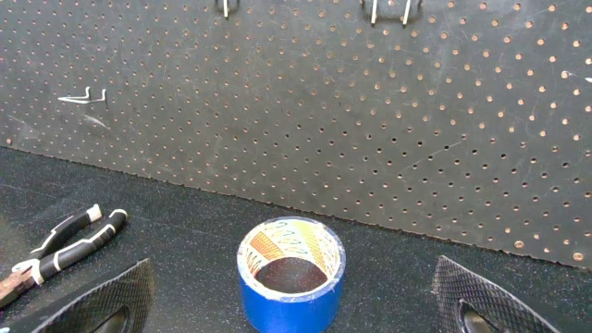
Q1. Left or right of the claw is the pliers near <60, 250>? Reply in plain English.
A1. From the hand's current position, the pliers near <60, 250> is to the left.

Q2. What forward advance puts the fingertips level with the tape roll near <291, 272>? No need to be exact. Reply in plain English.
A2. The forward offset of the tape roll near <291, 272> from the gripper's fingertips along the gripper's axis is 14 cm.

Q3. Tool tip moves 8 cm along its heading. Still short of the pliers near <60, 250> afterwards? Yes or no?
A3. yes

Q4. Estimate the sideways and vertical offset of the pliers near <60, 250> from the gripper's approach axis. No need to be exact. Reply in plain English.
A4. To center the pliers near <60, 250> on the tool axis, the gripper moves 23 cm to the left and 13 cm down.

